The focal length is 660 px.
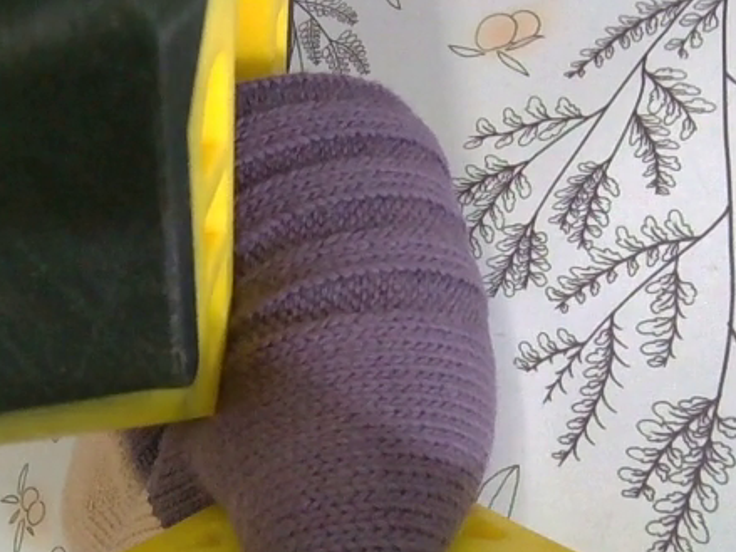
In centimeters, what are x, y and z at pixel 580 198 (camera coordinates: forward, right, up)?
(12.4, 3.9, 1.4)

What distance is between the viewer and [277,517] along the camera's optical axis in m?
0.067

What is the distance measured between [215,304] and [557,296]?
7.2 cm

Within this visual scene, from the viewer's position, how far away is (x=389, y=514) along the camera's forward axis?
0.066 meters

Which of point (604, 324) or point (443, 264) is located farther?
point (604, 324)

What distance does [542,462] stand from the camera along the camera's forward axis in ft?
0.359

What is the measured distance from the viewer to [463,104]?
0.459 feet

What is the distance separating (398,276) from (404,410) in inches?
0.62

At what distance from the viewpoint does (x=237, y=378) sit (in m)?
0.074

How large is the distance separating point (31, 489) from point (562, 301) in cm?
12.1

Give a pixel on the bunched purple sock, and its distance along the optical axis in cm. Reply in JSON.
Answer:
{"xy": [356, 317], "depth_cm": 7.4}

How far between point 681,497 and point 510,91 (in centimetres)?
8.2

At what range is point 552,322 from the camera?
0.117 metres

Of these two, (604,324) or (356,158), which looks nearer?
(356,158)

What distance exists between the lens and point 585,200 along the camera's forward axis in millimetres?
124

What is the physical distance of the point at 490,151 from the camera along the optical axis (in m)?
0.134

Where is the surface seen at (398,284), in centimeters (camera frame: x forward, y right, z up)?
(7.7, 0.3, -0.1)

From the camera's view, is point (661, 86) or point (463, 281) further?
point (661, 86)
